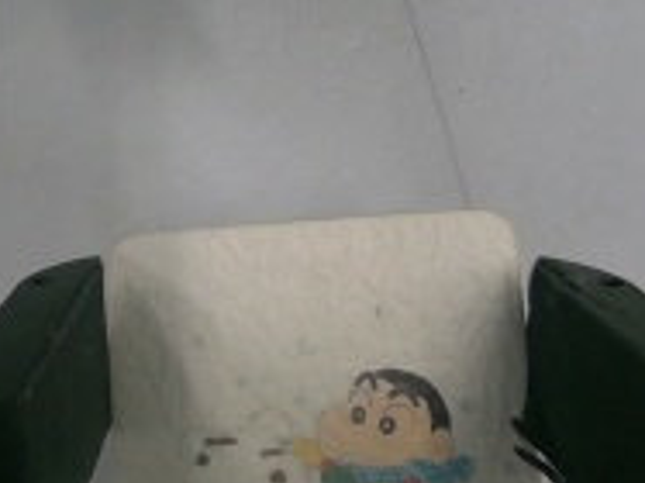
In the actual world, the small white cartoon pack at x=322, y=377 is how far from the white tissue pack at x=322, y=429? Report lengths in centimeters.
Answer:
It comes to 0.6 cm.
How far does the surface at x=346, y=384 sit from the surface at x=315, y=32? Report lengths in centimeters.
Answer:
10.0 cm or so.
Work out how far the white tissue pack at x=322, y=429 is from the camera's viewpoint. Report lengths in centimeters.
Answer:
I'd say 8.6 cm.
Tell me how far into the scene the small white cartoon pack at x=322, y=377 sits, measured from the camera. Report lengths in centimeters.
Answer:
That's 8.7 cm.
What is the depth separation between the surface at x=457, y=432 and the surface at x=577, y=39, the farther of the two? Report lengths in centimeters.
Answer:
The surface at x=577, y=39 is farther by 8.8 cm.
How far back from the lens is the surface at x=315, y=32? Report lengths in centimeters.
Answer:
Somewhere near 16.6 cm.
